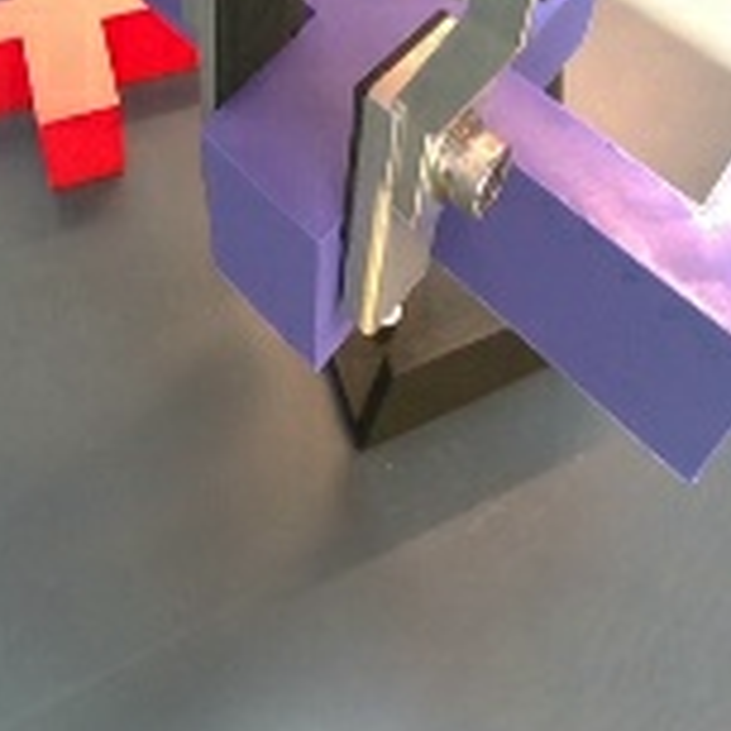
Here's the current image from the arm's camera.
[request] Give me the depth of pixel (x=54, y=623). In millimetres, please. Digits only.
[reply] 230
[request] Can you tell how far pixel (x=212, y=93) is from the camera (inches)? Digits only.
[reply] 5.8
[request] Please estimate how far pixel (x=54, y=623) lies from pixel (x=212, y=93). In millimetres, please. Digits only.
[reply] 150
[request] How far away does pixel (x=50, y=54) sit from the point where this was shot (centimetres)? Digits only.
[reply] 26.6
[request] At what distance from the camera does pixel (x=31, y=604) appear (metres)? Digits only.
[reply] 0.230
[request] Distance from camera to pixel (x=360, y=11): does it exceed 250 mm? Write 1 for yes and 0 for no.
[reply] 0
